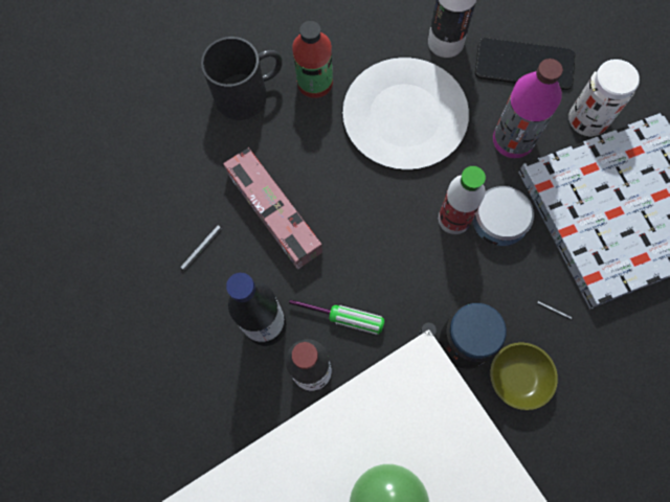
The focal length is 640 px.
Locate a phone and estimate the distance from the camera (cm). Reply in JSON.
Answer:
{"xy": [520, 61], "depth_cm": 104.0}

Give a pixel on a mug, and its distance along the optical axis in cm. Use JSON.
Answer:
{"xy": [235, 68], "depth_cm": 103.1}

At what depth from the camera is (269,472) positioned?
56.5 cm

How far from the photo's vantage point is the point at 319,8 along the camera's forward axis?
108.9 centimetres

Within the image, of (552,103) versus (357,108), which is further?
(357,108)

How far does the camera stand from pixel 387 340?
3.000 ft

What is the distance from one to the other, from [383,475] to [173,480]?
1.496 ft

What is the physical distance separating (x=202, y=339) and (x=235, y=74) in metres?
0.44

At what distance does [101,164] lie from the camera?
1.01 m

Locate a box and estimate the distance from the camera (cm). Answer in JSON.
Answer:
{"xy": [608, 207], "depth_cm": 93.6}

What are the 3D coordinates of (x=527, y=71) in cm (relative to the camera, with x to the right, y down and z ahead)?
(31.2, -29.1, 103.4)

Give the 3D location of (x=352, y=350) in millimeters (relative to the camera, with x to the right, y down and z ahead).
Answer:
(25, 143, 911)

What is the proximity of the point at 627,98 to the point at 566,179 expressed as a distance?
0.451ft

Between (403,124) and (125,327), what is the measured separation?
527 mm

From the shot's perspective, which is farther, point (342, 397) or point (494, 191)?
point (494, 191)

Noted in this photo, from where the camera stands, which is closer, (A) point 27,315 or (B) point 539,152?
(A) point 27,315

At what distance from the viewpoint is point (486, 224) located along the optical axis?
927 mm

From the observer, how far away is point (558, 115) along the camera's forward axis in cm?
101.8

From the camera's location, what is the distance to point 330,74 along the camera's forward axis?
3.286ft

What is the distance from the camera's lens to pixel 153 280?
37.35 inches
